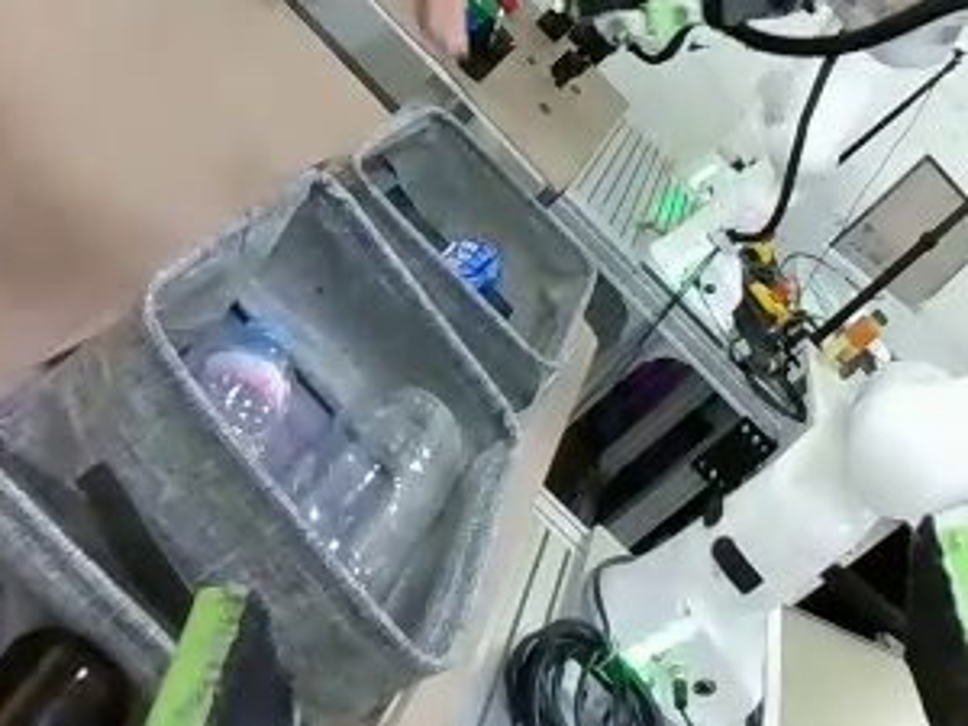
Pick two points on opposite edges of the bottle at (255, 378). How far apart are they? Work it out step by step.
Actual span ≈ 5.5 cm
Endpoints: (221, 343), (284, 407)
Span in the image = √((284 − 221)² + (407 − 343)²) = 90 px
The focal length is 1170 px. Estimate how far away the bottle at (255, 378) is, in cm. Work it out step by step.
Depth = focal length × actual span ÷ span in the image = 1170 × 5.5 ÷ 90 = 71.5 cm
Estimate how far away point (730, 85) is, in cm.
319.7
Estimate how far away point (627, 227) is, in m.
2.218
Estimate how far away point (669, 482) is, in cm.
227.7
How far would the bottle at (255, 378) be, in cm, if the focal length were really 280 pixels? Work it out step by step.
Depth = focal length × actual span ÷ span in the image = 280 × 5.5 ÷ 90 = 17.1 cm
